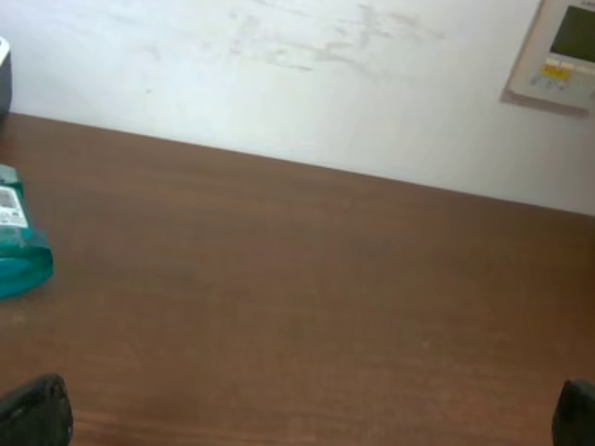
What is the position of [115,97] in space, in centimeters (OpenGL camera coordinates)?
(-21.1, 14.6, -58.8)

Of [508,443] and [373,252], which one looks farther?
[373,252]

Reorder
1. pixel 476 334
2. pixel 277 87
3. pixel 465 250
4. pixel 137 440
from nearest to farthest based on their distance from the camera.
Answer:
pixel 137 440 < pixel 476 334 < pixel 465 250 < pixel 277 87

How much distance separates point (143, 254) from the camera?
408mm

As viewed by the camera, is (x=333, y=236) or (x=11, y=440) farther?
(x=333, y=236)

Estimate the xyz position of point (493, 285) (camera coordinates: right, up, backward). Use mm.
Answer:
(191, -61, -487)

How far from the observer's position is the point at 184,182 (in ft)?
1.733

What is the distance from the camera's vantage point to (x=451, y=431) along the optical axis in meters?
0.318

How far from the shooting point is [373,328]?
39.0 centimetres

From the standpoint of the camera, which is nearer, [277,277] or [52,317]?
[52,317]

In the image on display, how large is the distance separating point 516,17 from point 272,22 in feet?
0.926

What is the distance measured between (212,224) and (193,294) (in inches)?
4.05

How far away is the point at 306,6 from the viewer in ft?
1.812

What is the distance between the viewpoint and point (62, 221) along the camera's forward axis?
1.383ft

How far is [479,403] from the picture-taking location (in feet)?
1.133

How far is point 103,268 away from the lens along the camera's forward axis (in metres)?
0.382

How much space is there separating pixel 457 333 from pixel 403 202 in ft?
0.744

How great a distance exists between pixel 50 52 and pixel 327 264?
38.9 centimetres

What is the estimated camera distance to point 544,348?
41.6 cm

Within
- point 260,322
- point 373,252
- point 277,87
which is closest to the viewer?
point 260,322

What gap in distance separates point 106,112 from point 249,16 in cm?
20.2

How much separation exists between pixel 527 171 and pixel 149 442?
594 millimetres

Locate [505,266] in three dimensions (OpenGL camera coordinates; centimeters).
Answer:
(22.0, -4.6, -52.5)
